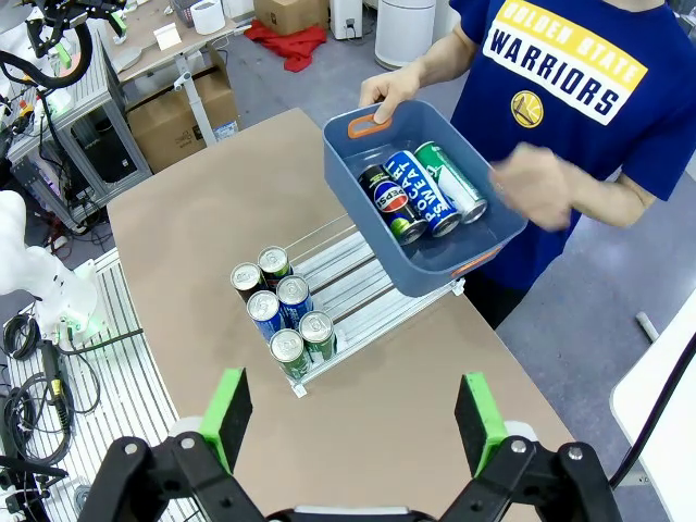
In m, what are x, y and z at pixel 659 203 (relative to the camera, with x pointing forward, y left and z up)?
(1.972, -2.049, 0.434)

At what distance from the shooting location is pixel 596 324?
164.3 centimetres

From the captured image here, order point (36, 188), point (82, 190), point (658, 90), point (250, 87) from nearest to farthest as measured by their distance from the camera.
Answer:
point (658, 90) → point (36, 188) → point (82, 190) → point (250, 87)

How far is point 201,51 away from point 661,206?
10.609 feet

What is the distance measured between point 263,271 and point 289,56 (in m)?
2.443

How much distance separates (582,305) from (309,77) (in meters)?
2.159

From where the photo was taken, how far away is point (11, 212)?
1.900 ft

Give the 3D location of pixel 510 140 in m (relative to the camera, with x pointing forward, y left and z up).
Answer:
(0.604, -0.276, 0.220)

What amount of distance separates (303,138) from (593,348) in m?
1.595

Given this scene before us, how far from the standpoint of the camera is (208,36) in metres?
1.465

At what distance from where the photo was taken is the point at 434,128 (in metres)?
0.588

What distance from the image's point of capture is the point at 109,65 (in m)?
1.639

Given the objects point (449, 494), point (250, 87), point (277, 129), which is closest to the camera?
point (449, 494)

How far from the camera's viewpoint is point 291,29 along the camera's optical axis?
2.498 metres

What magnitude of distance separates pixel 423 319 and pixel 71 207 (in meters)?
2.025

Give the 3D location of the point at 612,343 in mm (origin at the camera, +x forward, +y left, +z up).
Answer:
(1599, -1302, -361)

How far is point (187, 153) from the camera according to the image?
204.7 centimetres

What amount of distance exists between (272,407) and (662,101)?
0.794 metres

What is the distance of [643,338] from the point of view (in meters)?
1.594

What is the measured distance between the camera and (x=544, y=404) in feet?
2.134

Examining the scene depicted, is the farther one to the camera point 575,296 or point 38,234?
point 38,234

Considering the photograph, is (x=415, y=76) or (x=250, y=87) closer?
(x=415, y=76)

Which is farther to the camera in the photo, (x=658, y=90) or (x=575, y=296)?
(x=575, y=296)
